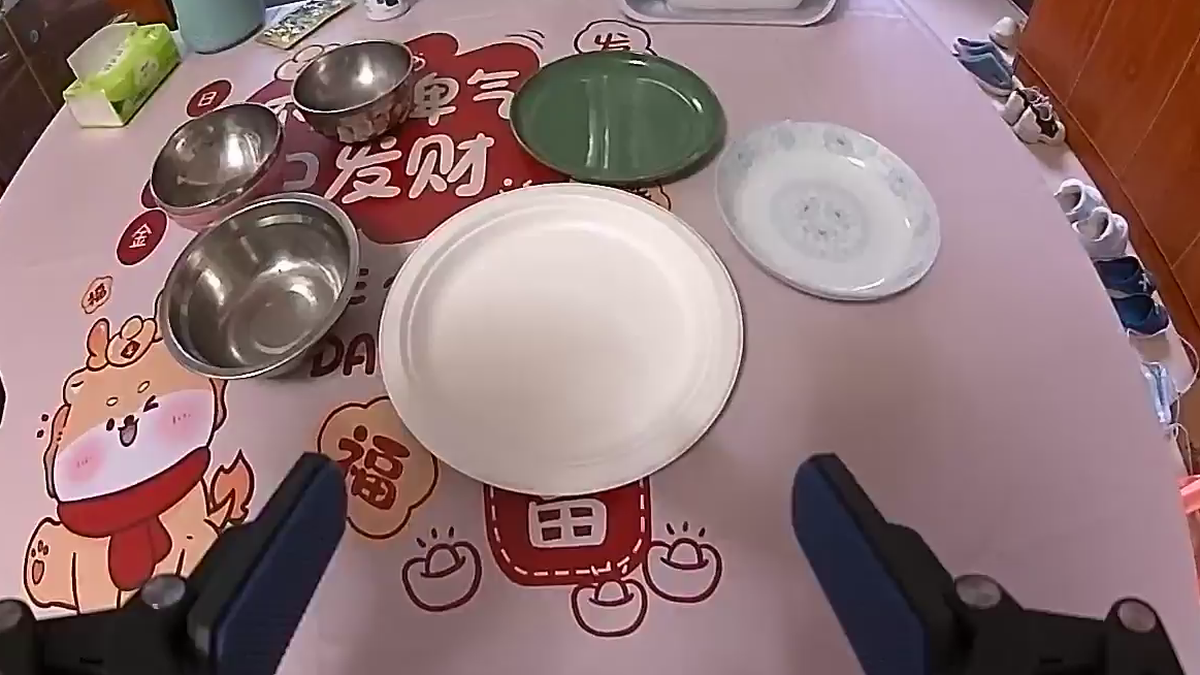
Q: What's the big white plate near column 562, row 335's width, in m? A rough figure will do.
A: 0.24
Q: how far away is the large bowl near column 260, row 286 from the camera in this shot
Measure in m. A rough figure will do.
A: 0.43
Q: Which of these two is further from the camera: the blue-patterned plate near column 828, row 209, the small bowl near column 353, row 88?
A: small bowl
Q: Which has the larger depth value, the big white plate near column 562, row 335 or the green plate near column 616, row 116?
A: green plate
Q: What distance is there between the medium bowl near column 219, row 165 and the green plate near column 616, row 116, in m? A rough figure will do.
A: 0.34
